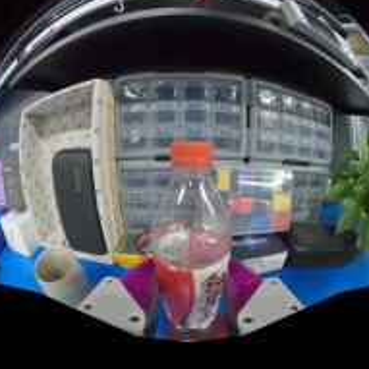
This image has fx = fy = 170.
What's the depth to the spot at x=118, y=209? About 33.9 centimetres.
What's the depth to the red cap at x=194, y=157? About 9.2 centimetres.
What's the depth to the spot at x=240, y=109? About 30.9 centimetres.
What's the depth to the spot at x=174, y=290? About 9.9 centimetres.
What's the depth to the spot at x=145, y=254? About 28.2 centimetres.
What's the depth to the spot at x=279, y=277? About 24.0 centimetres.
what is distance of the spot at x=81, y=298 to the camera About 14.0 centimetres.
